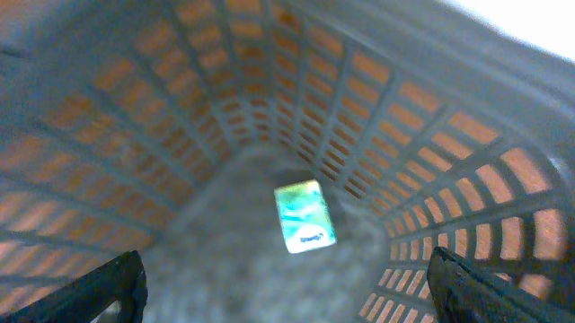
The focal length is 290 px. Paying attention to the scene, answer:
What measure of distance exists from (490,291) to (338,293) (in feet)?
0.931

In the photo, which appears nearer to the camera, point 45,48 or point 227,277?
point 45,48

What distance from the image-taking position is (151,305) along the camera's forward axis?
33.4cm

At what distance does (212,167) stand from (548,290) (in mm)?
328

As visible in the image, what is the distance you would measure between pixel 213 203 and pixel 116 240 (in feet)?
0.380

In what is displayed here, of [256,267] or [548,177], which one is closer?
[548,177]

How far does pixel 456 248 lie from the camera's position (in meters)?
0.220

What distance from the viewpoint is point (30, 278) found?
0.238 m

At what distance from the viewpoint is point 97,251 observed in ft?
0.931

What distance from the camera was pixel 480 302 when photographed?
70mm

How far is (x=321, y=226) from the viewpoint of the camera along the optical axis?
0.341 m

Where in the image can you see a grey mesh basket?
(421, 144)

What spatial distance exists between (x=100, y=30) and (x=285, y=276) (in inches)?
11.48

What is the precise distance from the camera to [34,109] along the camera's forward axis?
0.179 m

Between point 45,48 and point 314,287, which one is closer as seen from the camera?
point 45,48

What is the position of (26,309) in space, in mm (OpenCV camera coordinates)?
(-54, 31, 60)

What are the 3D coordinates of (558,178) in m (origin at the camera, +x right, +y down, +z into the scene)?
(0.137, 0.008, 0.146)

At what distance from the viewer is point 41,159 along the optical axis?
0.653 ft
